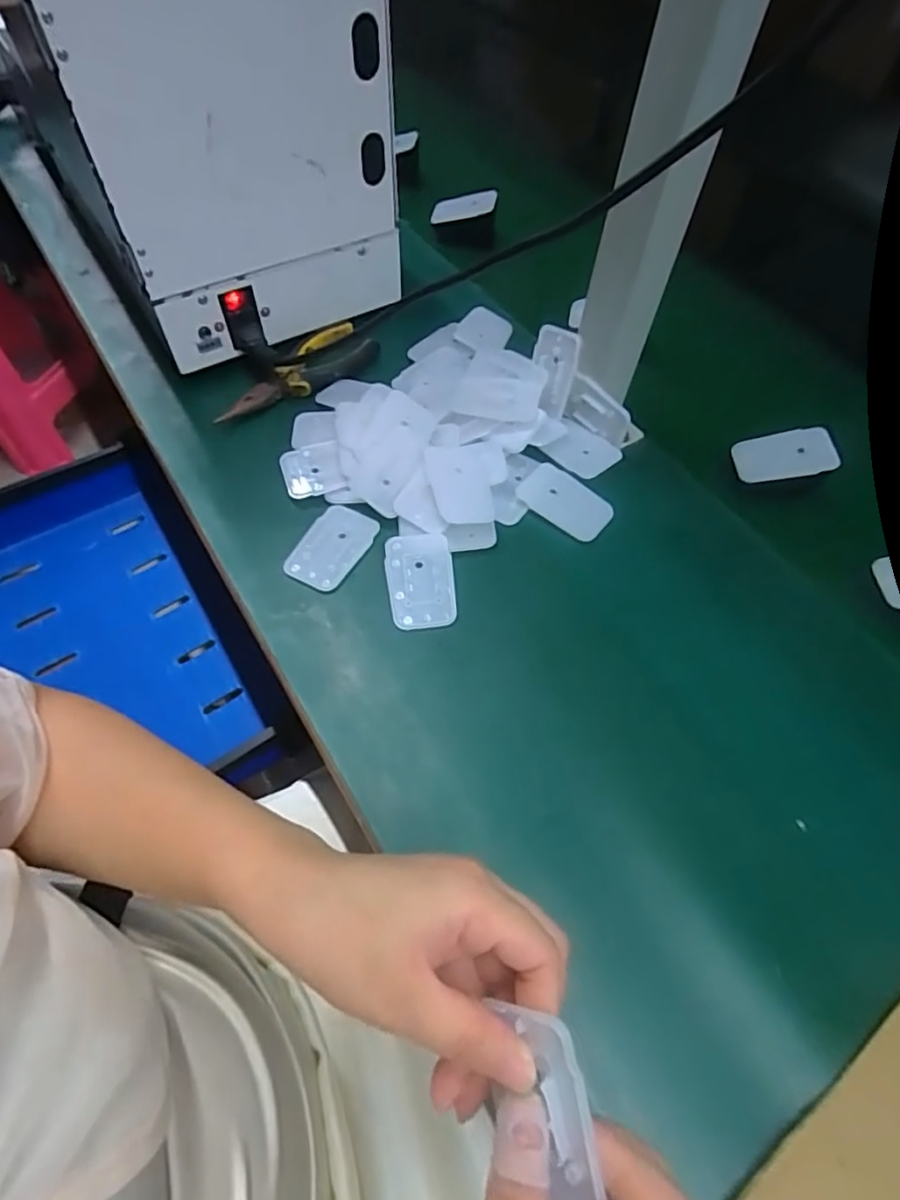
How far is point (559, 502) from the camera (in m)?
0.44
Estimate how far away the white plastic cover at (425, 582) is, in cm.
40.8
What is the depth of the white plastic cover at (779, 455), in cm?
46.4
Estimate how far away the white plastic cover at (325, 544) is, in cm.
42.4
